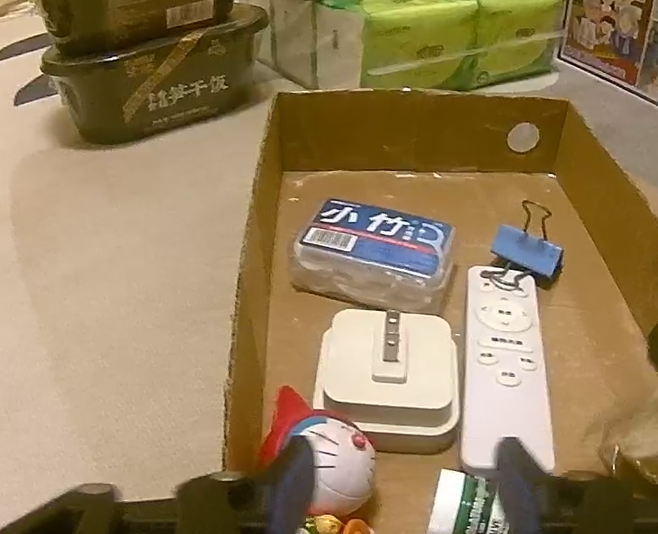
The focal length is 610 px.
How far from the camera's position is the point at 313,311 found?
0.330 meters

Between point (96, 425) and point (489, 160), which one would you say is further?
point (489, 160)

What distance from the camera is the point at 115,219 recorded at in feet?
1.367

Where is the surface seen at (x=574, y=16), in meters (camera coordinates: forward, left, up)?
(0.632, -0.278, 0.299)

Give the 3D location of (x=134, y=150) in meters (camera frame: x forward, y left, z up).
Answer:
(0.496, 0.166, 0.100)

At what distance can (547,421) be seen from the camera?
0.248 meters

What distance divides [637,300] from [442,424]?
15.2 centimetres

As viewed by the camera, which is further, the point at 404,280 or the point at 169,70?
the point at 169,70

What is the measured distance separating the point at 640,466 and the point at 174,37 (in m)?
0.460

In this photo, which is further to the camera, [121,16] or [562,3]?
[562,3]

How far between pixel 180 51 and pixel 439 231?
284 mm

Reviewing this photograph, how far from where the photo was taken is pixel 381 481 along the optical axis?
248 millimetres

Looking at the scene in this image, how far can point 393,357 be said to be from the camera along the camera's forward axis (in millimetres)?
260

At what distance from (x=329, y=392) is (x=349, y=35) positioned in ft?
1.149

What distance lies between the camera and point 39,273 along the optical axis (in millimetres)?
373

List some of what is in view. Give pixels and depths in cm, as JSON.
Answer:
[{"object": "white plug adapter", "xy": [387, 379], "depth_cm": 25.4}, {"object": "white remote", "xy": [506, 366], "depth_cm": 27.5}, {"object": "blue-labelled wrapped pack", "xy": [375, 253], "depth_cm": 32.0}, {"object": "small green-white jar", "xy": [470, 513], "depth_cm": 20.3}, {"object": "blue binder clip", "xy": [527, 253], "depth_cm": 34.2}, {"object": "shallow cardboard box", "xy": [637, 240], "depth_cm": 31.7}]

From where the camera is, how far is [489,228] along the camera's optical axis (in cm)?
39.2

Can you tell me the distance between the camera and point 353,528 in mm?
206
